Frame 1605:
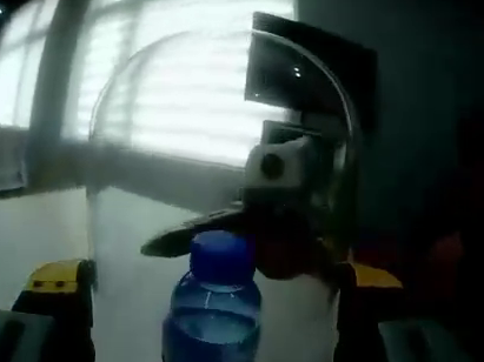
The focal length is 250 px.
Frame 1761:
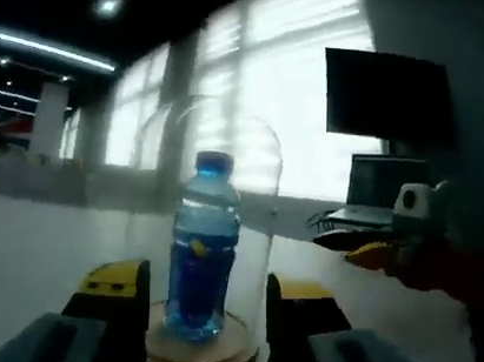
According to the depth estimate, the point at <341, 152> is 136.8 centimeters from the camera.
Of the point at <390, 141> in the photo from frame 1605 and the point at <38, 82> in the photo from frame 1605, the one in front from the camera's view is the point at <390, 141> in the photo from frame 1605.
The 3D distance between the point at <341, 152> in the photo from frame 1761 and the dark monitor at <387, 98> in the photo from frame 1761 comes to 53.7 centimeters.
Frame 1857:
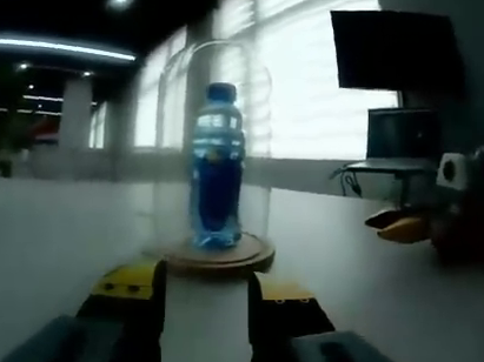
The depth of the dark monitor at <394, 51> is 79.5 centimeters.
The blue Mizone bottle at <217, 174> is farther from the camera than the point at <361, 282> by 5.9 centimeters.
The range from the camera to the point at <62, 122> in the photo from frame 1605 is 162.4 centimeters.
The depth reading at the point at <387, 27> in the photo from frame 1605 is 103.3 centimeters.
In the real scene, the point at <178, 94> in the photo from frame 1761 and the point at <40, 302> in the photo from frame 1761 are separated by 260.3 centimeters, point to point.
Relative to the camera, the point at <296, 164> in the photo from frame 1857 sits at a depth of 170.2 centimeters.
